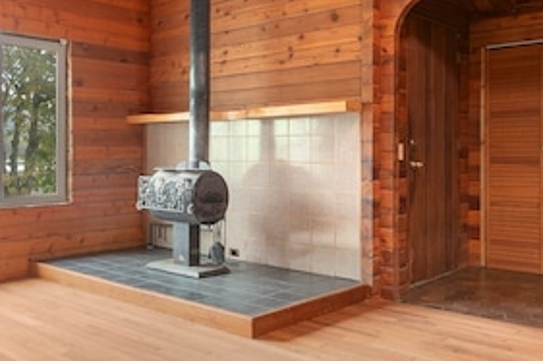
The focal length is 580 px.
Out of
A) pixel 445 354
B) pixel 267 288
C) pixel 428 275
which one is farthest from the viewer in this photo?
pixel 428 275

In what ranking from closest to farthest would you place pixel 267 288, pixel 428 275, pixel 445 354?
1. pixel 445 354
2. pixel 267 288
3. pixel 428 275

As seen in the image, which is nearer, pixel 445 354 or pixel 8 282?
pixel 445 354

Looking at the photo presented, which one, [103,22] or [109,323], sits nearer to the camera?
[109,323]

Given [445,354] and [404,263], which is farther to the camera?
[404,263]

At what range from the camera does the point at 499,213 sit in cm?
580

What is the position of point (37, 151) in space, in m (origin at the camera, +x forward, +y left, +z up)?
(5.05, 2.15, 0.27)

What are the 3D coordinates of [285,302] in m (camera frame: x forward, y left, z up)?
(3.90, -0.07, -0.80)

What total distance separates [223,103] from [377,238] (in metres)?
1.91

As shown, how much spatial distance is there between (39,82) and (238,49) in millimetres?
1851

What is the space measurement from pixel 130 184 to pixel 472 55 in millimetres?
3618

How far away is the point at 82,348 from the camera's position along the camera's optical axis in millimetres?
3202

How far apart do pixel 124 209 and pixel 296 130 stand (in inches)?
80.4

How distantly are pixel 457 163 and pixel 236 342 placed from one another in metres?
3.21

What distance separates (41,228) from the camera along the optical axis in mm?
5008

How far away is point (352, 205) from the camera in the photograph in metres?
4.61

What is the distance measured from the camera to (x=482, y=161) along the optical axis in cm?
586

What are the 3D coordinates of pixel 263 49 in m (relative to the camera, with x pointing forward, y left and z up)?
(5.07, 0.09, 1.16)

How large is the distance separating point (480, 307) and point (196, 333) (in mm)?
2077

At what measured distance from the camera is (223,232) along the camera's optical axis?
530cm

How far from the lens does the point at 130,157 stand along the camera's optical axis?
5828 mm

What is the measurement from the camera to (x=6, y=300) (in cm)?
414

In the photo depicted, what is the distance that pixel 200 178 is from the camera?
432 cm
